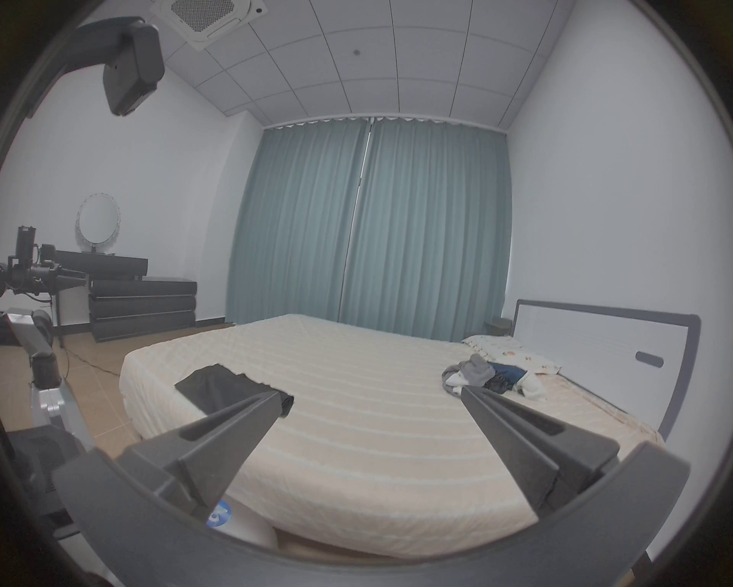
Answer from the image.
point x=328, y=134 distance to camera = 208 cm
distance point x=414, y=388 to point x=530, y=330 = 122 cm
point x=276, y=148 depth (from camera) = 221 cm
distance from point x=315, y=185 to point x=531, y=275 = 238 cm
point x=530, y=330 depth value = 126 cm
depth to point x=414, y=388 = 72 cm
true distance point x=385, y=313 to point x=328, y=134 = 232 cm
